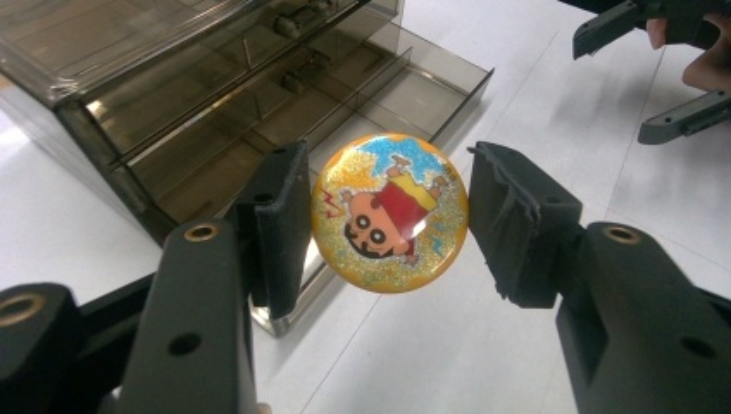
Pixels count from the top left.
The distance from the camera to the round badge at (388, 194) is 9.3cm.
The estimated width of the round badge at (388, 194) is 3.9cm.
